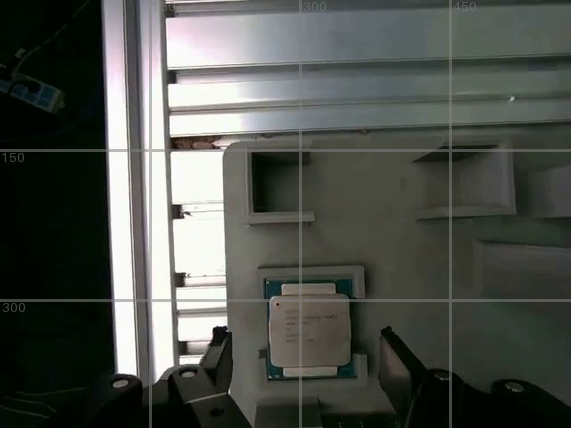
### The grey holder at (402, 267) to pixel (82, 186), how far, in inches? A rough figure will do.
41

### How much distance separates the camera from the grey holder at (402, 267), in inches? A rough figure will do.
8

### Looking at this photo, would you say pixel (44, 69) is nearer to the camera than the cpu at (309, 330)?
no

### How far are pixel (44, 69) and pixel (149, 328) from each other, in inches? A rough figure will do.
44

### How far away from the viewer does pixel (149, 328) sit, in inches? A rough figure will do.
8

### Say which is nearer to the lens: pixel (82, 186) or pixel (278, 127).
pixel (278, 127)

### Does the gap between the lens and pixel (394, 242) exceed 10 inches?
no

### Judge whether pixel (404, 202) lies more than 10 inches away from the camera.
no

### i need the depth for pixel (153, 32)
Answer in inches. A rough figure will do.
8

